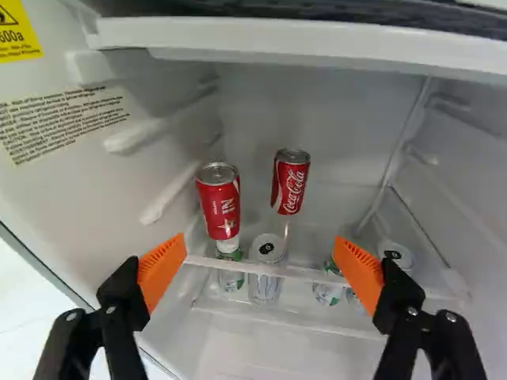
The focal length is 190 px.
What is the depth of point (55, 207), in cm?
12.0
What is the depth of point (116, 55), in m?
0.14
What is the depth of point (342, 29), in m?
0.10
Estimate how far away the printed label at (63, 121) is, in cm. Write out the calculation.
Actual size ≈ 3.2 cm
Edges: (58, 93), (68, 145)
Size in pixels = √((68 - 58)² + (145 - 93)²) = 53 px
Depth = focal length × actual size / size in pixels = 190 × 3.2 / 53 = 11.5 cm
